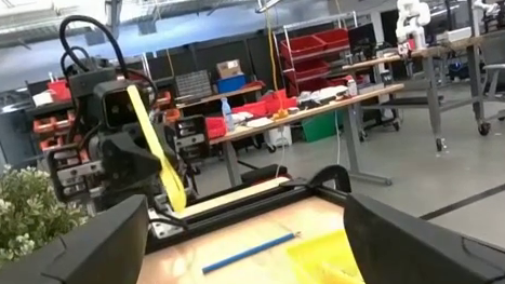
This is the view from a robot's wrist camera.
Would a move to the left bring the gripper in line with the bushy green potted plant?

yes

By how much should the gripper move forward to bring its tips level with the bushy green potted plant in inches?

around 10.9 inches

